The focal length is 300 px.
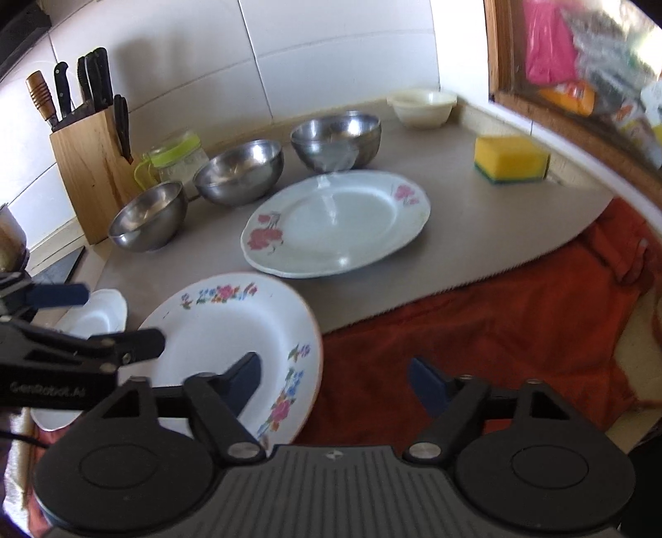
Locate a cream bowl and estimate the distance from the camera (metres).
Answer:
(422, 108), 0.400 metres

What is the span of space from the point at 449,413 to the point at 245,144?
41.5cm

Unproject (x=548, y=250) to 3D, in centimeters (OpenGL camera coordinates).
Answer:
(18.4, 3.0, -21.5)

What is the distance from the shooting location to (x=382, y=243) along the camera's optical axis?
245mm

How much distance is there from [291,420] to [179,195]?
293 mm

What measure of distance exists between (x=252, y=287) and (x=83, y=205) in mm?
401

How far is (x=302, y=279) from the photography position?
9.87 inches

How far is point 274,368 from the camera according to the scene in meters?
0.20

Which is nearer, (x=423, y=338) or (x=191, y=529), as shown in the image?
(x=191, y=529)

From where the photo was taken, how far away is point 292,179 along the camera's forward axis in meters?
0.39

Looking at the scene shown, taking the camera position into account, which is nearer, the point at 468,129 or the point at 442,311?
the point at 442,311

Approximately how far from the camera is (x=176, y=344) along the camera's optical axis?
0.23m

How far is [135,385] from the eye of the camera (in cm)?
7.4

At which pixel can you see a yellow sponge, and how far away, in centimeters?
[511,159], 28.1 centimeters

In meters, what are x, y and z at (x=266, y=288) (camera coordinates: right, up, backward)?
(-0.051, -0.001, -0.236)

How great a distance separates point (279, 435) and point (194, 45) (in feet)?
1.77

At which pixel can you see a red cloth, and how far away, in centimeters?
(476, 331), 18.8 centimeters

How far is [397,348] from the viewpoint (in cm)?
19.3

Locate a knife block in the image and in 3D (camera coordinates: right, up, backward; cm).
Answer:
(89, 166), at (-38.0, 18.8, -34.1)

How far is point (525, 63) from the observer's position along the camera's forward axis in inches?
10.99
